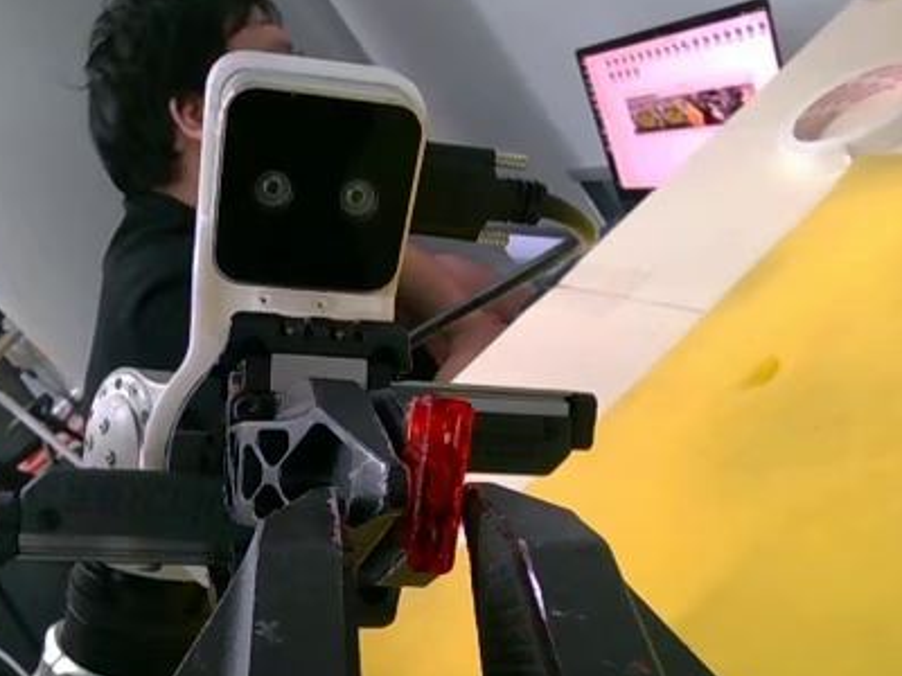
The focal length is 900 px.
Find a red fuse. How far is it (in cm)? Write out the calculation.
Pixel: (440, 422)
Opposite edges: (430, 574), (442, 398)
Span in pixels = √((442 − 430)² + (574 − 398)²) = 176 px
Physical span ≈ 2.0 cm
Distance = focal length × physical span / span in pixels = 900 × 2.0 / 176 = 10.2 cm
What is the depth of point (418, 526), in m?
0.099
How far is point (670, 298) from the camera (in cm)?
59.9
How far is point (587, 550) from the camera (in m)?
0.078
